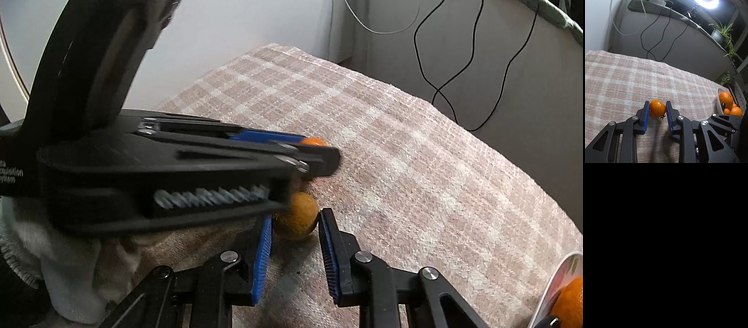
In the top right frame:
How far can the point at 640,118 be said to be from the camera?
0.07m

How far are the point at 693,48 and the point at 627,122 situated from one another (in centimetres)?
57.1

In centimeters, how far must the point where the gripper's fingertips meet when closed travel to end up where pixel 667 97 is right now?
3.2

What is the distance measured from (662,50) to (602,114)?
1.555 feet

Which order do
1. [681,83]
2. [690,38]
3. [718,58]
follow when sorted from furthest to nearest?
[718,58] → [690,38] → [681,83]

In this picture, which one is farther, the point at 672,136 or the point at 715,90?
the point at 715,90

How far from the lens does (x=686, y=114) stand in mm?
153

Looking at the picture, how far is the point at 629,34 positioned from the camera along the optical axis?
33.9 centimetres

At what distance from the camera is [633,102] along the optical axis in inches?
4.58

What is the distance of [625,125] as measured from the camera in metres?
0.06

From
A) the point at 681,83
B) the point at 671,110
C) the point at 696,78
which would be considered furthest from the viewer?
the point at 696,78

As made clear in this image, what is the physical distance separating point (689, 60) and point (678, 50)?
0.436 ft

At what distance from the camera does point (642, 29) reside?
0.34 m

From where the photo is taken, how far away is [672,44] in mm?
456

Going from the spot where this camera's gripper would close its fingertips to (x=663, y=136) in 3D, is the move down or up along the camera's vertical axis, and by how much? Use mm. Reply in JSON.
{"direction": "down", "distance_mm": 53}

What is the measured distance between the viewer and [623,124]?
0.212ft

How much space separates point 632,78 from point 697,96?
181mm

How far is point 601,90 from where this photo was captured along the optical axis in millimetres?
97

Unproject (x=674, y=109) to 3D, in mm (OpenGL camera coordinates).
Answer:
(11, -38, -98)

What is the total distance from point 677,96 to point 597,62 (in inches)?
8.10

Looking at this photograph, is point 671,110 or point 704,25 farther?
point 704,25

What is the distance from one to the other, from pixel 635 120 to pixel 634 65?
0.14 metres

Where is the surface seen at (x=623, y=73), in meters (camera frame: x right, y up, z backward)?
(-0.088, 0.017, -0.141)

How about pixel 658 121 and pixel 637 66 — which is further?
pixel 637 66

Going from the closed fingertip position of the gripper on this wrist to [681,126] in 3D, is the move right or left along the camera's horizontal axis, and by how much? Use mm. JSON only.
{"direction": "right", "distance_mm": 32}

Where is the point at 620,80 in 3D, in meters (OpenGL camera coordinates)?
(-0.087, 0.002, -0.128)

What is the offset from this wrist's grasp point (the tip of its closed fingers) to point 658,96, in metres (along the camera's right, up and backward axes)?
(0.000, 0.009, -0.022)
